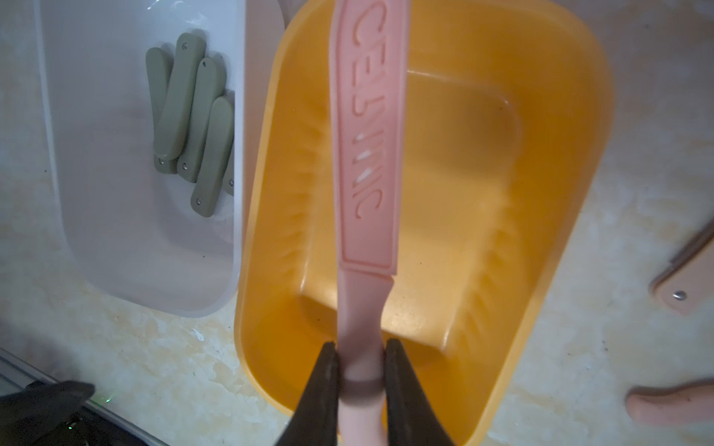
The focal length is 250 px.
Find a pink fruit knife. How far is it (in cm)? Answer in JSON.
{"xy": [366, 154], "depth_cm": 7.3}
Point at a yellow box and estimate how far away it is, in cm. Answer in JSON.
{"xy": [602, 116], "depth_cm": 11.0}
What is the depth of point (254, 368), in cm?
18.0
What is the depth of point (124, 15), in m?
0.209
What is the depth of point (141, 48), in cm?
22.6
